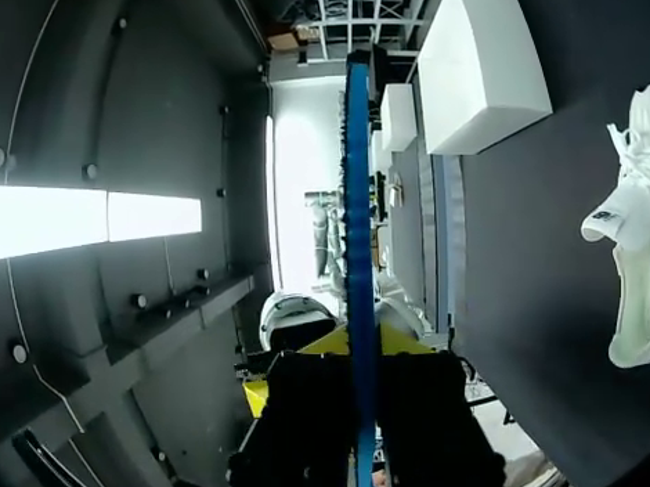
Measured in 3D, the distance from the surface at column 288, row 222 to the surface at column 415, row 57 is 11 feet.
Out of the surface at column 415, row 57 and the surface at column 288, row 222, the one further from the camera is the surface at column 288, row 222.
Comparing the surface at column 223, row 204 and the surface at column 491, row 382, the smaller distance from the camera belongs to the surface at column 491, row 382.
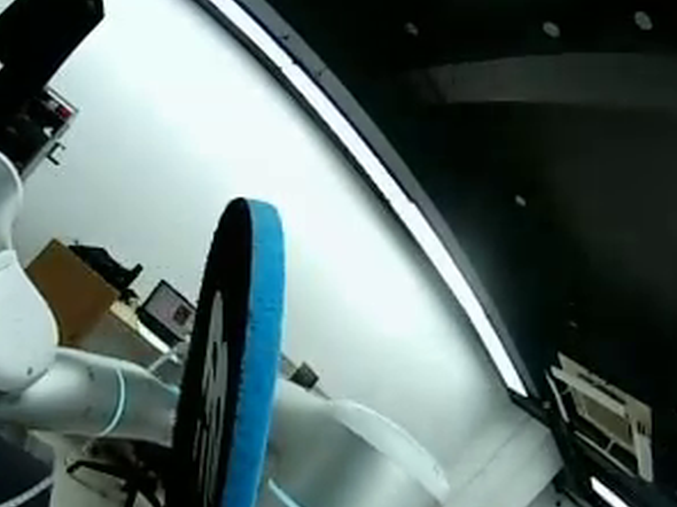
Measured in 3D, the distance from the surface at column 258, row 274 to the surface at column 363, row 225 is 12 feet.
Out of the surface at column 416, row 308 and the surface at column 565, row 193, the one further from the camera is the surface at column 416, row 308.
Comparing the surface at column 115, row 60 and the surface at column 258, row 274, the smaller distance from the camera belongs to the surface at column 258, row 274.
